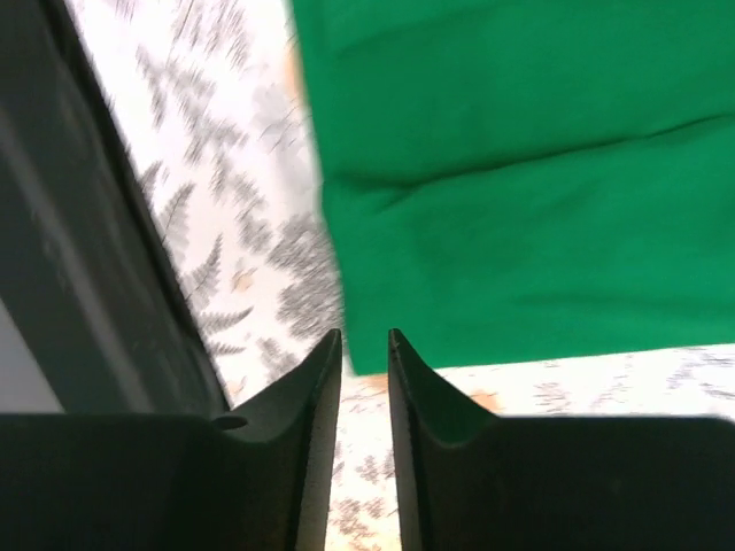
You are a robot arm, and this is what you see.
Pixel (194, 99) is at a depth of 8.4 inches.
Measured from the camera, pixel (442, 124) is 7.6 inches away.
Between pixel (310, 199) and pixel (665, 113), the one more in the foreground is pixel (665, 113).
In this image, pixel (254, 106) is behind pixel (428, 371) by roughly 4.1 inches.
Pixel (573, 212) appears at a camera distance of 7.6 inches.
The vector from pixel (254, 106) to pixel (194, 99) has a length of 1.2 inches.
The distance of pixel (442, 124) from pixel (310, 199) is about 2.8 inches.
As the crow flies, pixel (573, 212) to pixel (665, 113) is 1.9 inches.
